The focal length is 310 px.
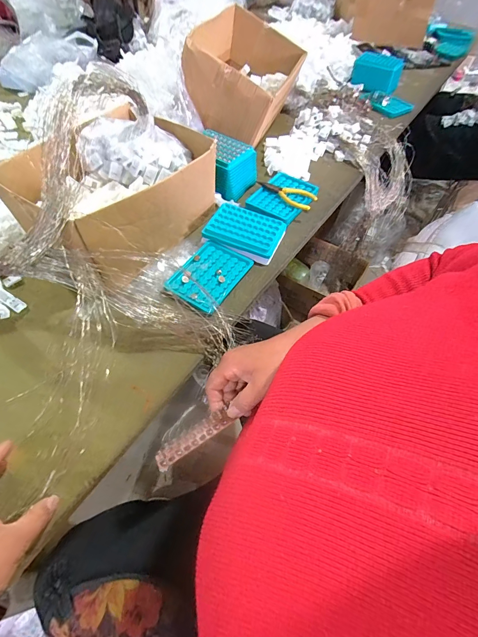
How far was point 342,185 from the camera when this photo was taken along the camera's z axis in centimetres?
68.6

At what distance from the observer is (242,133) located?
0.726 m

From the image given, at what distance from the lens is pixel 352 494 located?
0.573 ft

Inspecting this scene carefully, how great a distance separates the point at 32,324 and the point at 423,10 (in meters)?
1.441

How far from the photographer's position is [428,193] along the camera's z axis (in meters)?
1.749

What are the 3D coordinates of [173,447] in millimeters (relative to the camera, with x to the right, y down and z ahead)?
(-77, 152, 370)

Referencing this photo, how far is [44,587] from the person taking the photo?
0.419 m

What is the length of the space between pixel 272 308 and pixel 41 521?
0.879m

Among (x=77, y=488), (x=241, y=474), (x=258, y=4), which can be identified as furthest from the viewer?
(x=258, y=4)

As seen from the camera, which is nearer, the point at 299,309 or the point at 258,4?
the point at 299,309

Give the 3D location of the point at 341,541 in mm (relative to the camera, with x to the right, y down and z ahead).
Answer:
(54, 117, 165)

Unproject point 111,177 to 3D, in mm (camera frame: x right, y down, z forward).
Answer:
(-200, -221, 493)

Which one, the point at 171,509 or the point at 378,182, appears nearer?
the point at 171,509

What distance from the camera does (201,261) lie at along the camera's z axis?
21.08 inches

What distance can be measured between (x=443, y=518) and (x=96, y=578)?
1.505ft

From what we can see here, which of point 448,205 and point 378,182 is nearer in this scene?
point 378,182

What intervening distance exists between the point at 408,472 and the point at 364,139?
83.5 cm

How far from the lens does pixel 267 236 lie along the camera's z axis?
55.5 cm

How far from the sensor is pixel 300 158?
2.416 ft

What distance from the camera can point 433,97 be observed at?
43.75 inches

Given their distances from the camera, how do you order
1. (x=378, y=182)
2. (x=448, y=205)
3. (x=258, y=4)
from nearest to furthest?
(x=378, y=182) < (x=448, y=205) < (x=258, y=4)

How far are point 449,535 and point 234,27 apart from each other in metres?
1.007

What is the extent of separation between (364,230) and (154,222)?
55.8 centimetres
